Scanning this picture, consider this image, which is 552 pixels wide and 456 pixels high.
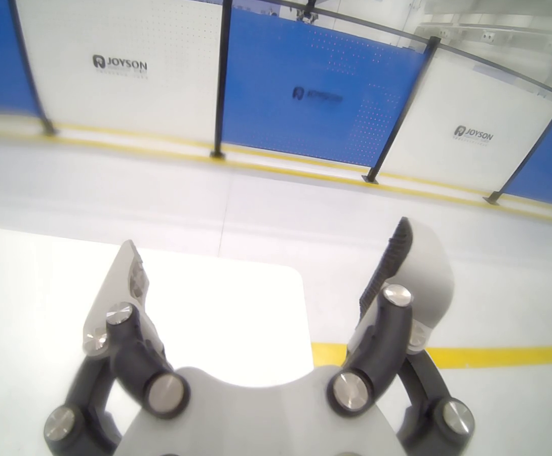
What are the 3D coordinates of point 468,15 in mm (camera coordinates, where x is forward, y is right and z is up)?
(1607, 1385, 1525)

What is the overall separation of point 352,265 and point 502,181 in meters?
2.204

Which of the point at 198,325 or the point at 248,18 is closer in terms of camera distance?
the point at 198,325

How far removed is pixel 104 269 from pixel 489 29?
8.788ft

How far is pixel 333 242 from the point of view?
60.68 inches

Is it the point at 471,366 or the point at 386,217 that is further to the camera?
the point at 386,217

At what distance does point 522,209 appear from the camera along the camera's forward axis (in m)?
2.403

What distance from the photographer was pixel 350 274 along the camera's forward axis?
1.377m

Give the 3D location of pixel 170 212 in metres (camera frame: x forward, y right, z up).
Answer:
(1.478, -0.644, 0.098)

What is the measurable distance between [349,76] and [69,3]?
1.946m

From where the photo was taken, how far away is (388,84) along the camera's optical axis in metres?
1.811

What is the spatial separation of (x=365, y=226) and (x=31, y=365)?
172.3 centimetres

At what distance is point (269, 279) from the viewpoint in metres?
0.473

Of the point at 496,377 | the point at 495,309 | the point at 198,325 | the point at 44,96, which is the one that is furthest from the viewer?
the point at 44,96

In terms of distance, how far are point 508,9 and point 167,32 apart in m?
2.436

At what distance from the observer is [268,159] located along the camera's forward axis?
2.126m

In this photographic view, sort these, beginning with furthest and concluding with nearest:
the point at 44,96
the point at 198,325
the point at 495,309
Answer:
the point at 44,96 → the point at 495,309 → the point at 198,325

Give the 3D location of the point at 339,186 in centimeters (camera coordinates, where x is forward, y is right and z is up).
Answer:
(202.2, 53.2, 34.2)

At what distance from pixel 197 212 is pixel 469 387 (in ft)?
5.430

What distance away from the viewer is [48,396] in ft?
0.887

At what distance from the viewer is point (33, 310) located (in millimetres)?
340

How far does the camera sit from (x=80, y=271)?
0.406 m

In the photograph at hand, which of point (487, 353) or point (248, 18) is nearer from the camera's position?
point (487, 353)
